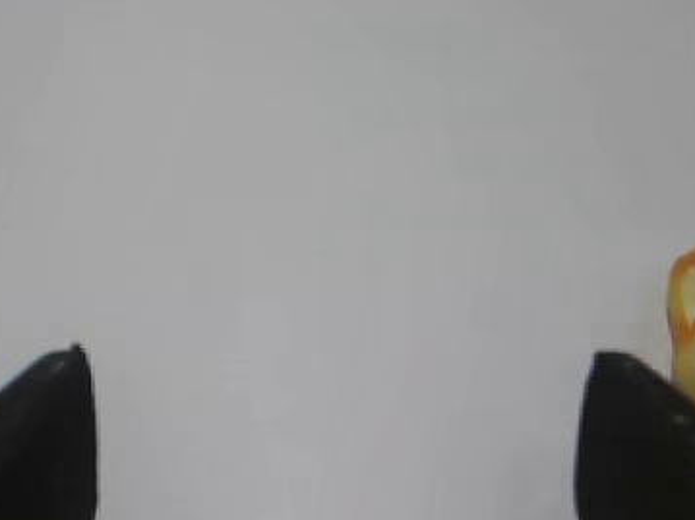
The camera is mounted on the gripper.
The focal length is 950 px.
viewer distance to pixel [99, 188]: 42 cm
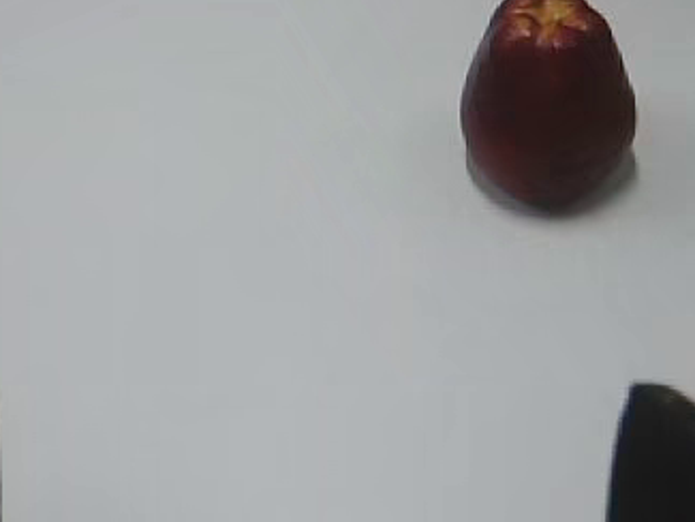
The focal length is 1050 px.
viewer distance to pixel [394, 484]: 38 cm
